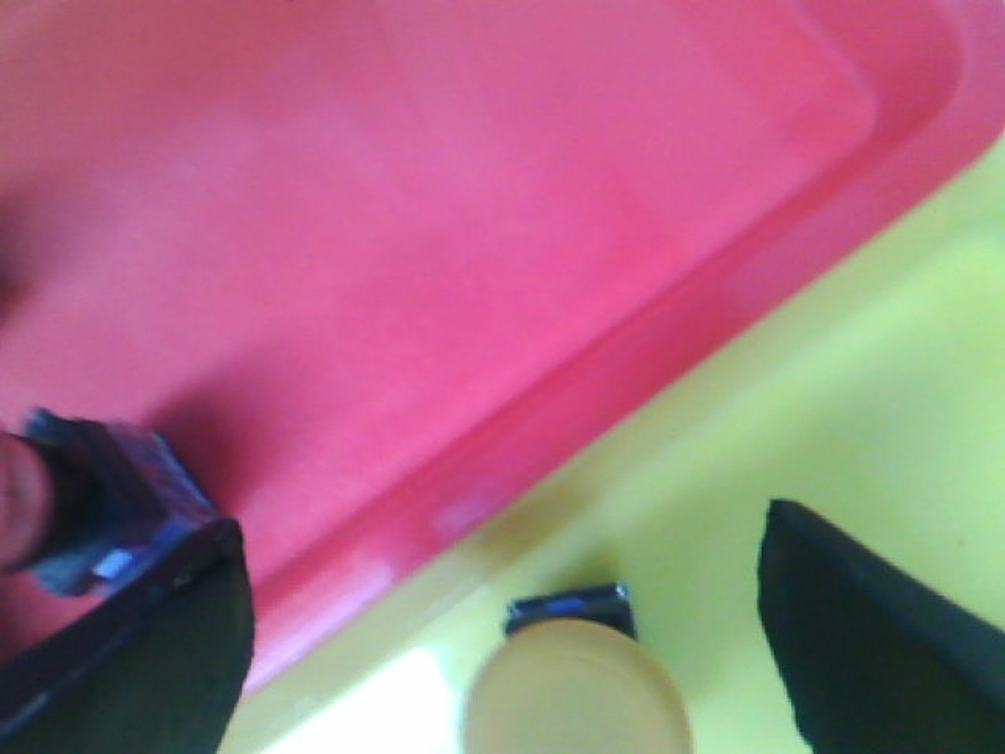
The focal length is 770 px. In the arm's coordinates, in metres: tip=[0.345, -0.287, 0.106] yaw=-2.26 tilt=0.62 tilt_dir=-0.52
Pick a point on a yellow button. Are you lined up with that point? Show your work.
Yellow button: at (577, 688)
Spot straight below the gripper: (558, 566)
Offset right in the image ≈ 0.007 m
Offset up in the image ≈ -0.019 m
Image right, in the arm's axes = (cos(yaw), sin(yaw)) = (cos(-2.26), sin(-2.26)) = (-0.636, -0.772)
Image up, in the arm's axes = (-sin(yaw), cos(yaw)) = (0.772, -0.636)
Move = offset right × image right + offset up × image up = 0.007 × (-0.636, -0.772) + (-0.019) × (0.772, -0.636) = (-0.019, 0.007) m
New position = tip + move = (0.345, -0.287) + (-0.019, 0.007) = (0.326, -0.280) m
Length of the move = √((-0.019)² + 0.007²) = 0.02025 m
Lined up (within 0.02 m)? 0.02025 ≥ 0.02, so no
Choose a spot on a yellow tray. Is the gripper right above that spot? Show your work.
Yellow tray: at (880, 395)
Spot straight below the gripper: (558, 566)
Offset right in the image ≈ 0.084 m
Offset up in the image ≈ 0.042 m
Image right, in the arm's axes = (cos(yaw), sin(yaw)) = (cos(-2.26), sin(-2.26)) = (-0.636, -0.772)
Image up, in the arm's axes = (-sin(yaw), cos(yaw)) = (0.772, -0.636)
Move = offset right × image right + offset up × image up = 0.084 × (-0.636, -0.772) + 0.042 × (0.772, -0.636) = (-0.021, -0.092) m
New position = tip + move = (0.345, -0.287) + (-0.021, -0.092) = (0.324, -0.379) m
Length of the move = √((-0.021)² + (-0.092)²) = 0.094 m
Lined up (within 0.02 m)? 0.094 ≥ 0.02, so no
